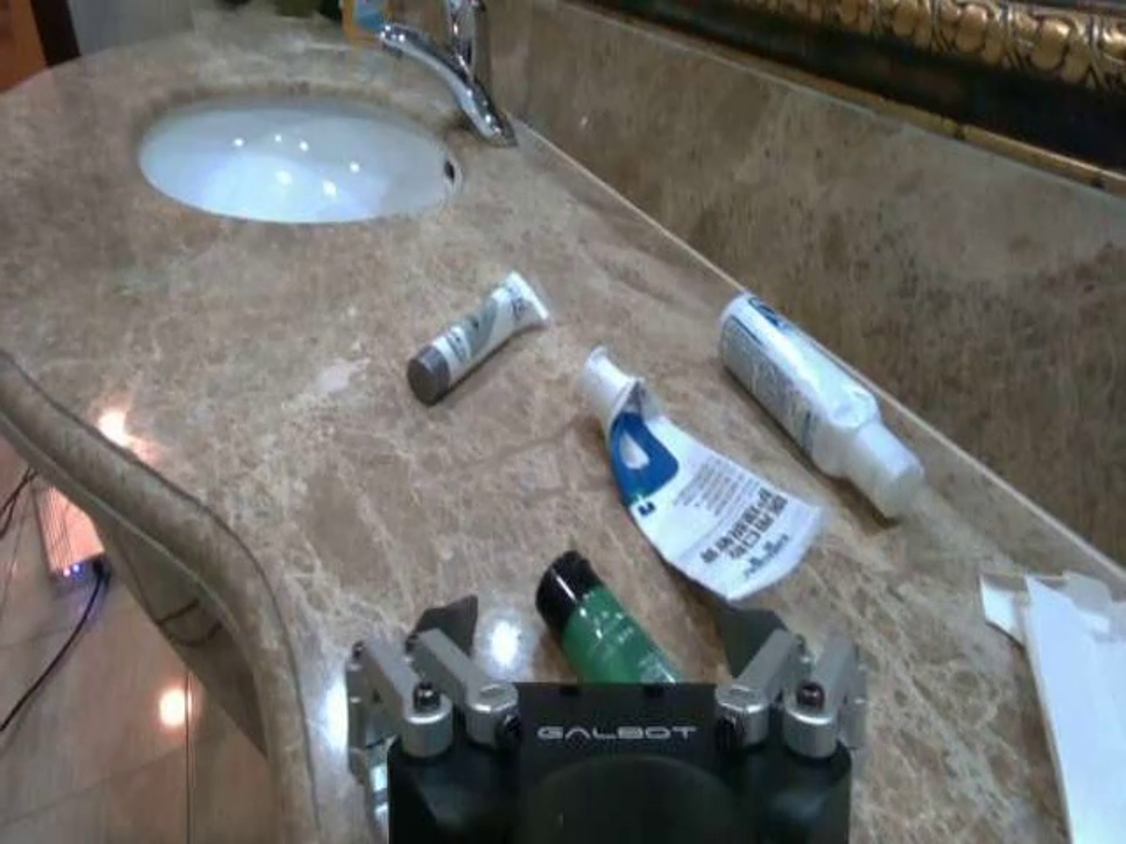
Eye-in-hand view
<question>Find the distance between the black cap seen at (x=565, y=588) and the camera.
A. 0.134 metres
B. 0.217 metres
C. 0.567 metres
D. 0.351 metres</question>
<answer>B.</answer>
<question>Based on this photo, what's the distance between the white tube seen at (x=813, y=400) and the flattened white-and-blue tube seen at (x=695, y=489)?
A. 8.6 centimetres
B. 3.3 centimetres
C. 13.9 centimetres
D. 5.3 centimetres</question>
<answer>A.</answer>
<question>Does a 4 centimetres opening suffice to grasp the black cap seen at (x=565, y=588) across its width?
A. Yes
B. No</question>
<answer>A.</answer>
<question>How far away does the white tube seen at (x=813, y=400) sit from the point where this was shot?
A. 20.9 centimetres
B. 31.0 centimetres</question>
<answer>B.</answer>
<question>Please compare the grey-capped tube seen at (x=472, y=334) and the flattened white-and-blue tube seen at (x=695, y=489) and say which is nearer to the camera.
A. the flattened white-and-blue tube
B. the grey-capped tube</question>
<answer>A.</answer>
